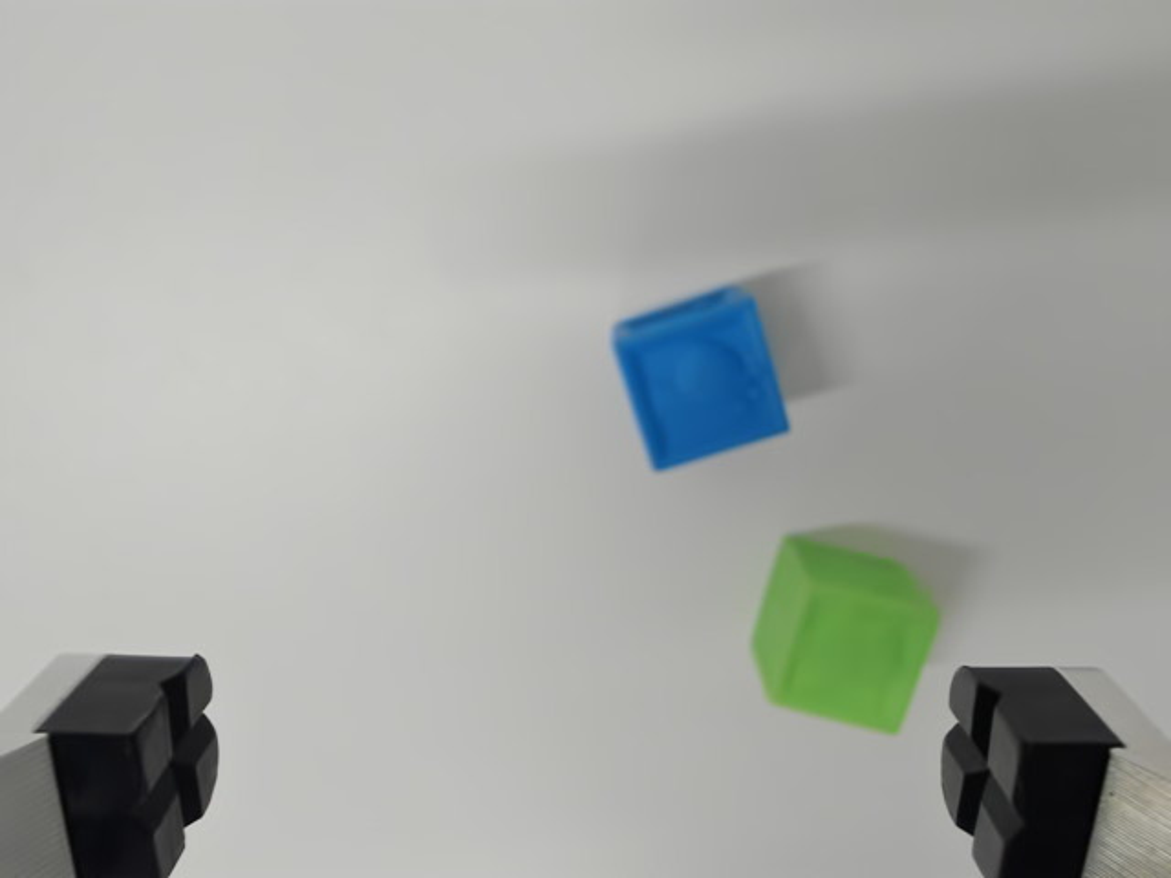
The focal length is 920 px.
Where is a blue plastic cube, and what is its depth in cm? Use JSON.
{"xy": [699, 383], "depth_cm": 34.9}
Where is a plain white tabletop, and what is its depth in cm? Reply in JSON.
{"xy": [330, 368], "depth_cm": 40.0}
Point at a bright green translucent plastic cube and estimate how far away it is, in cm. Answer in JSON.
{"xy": [842, 633], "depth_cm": 37.0}
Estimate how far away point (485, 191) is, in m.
0.38
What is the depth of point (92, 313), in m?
0.40
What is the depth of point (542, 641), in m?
0.43
